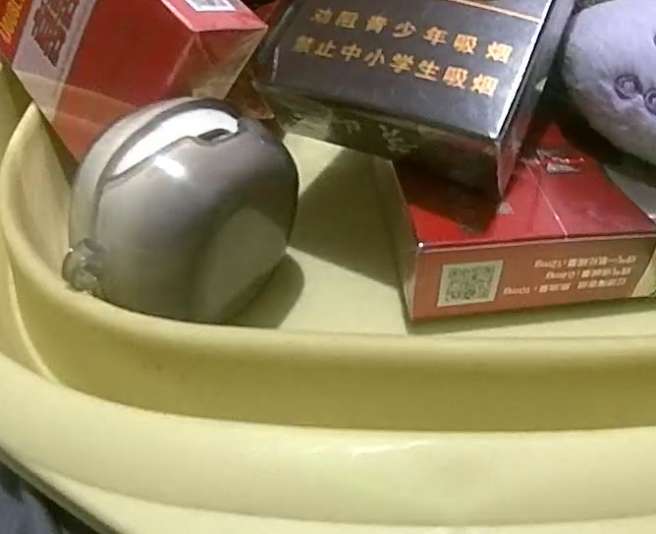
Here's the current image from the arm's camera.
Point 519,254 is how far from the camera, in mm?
~117 mm.
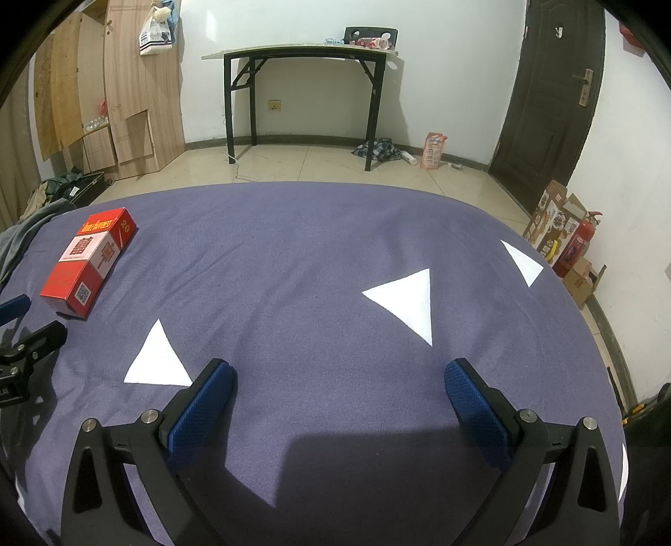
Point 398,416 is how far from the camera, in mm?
~102 mm.
